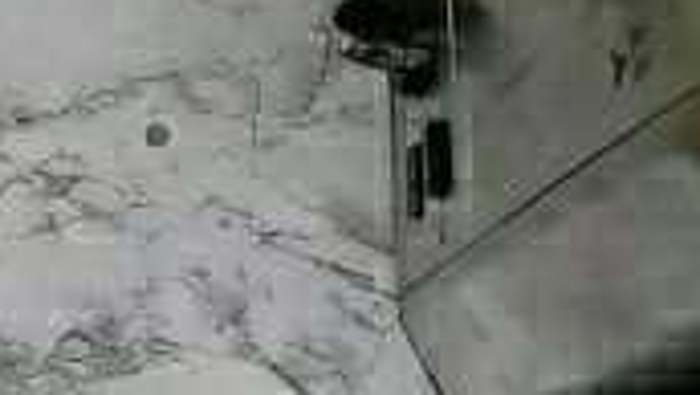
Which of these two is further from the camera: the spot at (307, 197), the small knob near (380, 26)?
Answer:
spot at (307, 197)
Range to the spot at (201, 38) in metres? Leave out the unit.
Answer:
0.313
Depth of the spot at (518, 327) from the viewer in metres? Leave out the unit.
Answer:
0.222
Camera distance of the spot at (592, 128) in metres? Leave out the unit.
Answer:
0.180
